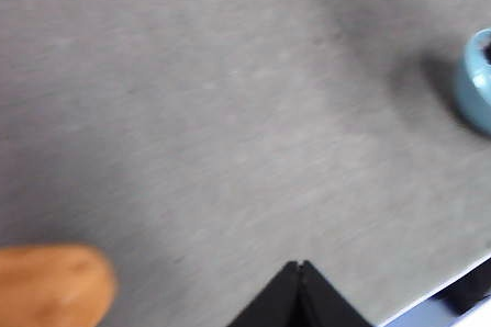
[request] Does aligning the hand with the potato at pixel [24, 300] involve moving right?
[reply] no
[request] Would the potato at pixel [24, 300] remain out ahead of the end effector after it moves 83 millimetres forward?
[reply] yes
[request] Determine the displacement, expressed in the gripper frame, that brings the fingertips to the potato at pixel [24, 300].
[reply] 150 millimetres left, then 87 millimetres down, then 127 millimetres forward
